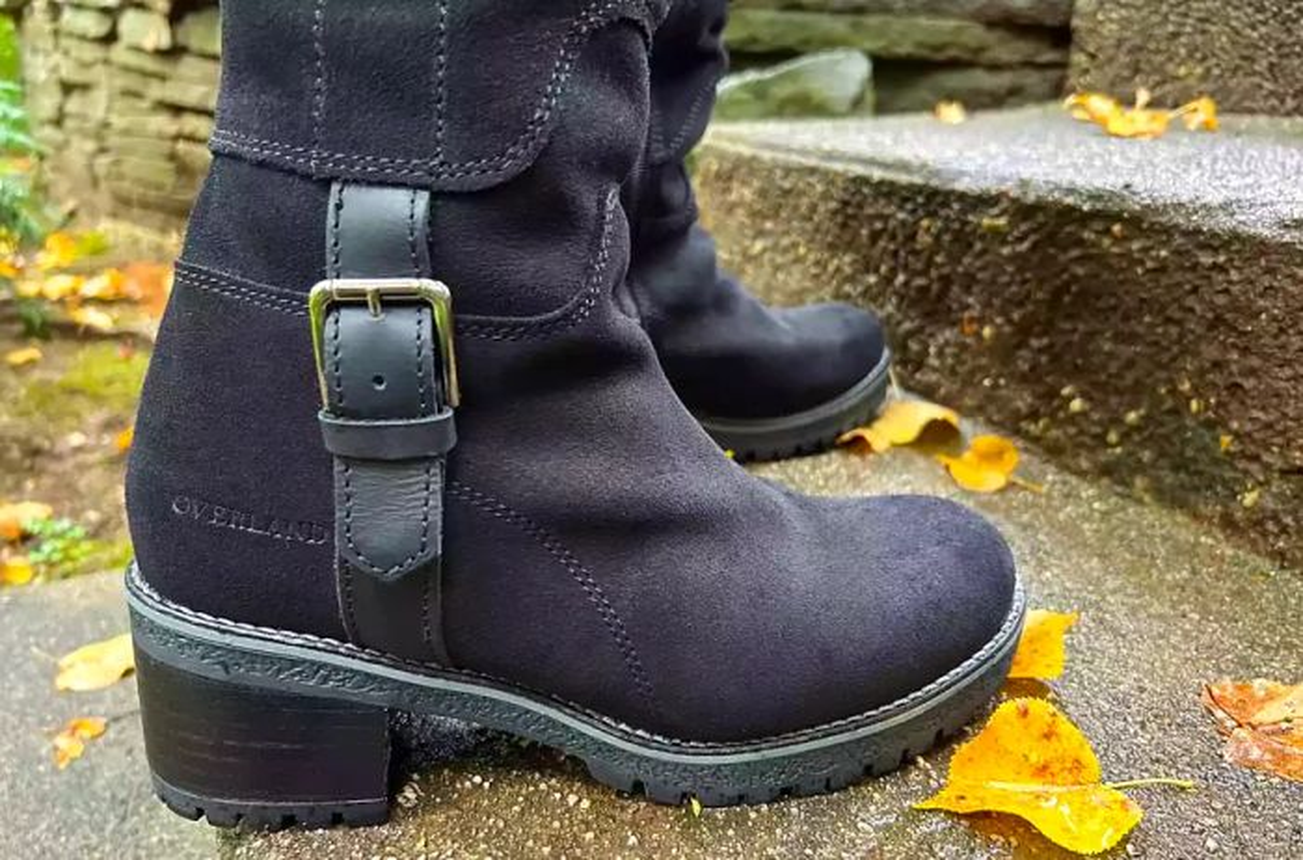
Query: How far from the camera would you say the strap keeper loop is?
A) 361 mm B) 506 mm
Result: B
Query: the metal buckle, width
A) 42 mm B) 28 mm
Result: A
Query: So how long's the leather buckle strap at x=388, y=414?
A) 137 mm B) 195 mm
Result: A
